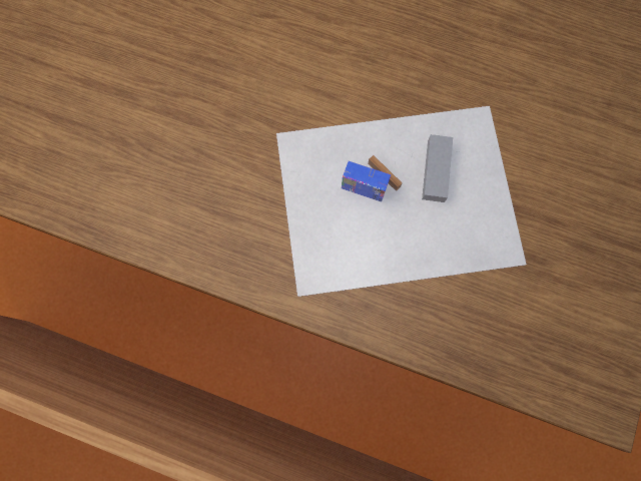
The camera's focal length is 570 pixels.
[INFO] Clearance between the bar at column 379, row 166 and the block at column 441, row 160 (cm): 4
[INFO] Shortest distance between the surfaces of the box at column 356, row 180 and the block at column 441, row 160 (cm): 6
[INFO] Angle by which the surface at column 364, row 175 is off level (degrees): 0
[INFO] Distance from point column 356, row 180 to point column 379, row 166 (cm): 7
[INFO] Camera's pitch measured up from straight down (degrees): 14
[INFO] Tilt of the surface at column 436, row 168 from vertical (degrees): 90
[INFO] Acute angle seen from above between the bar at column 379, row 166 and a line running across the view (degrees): 47
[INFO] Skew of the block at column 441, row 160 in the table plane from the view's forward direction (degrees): 8
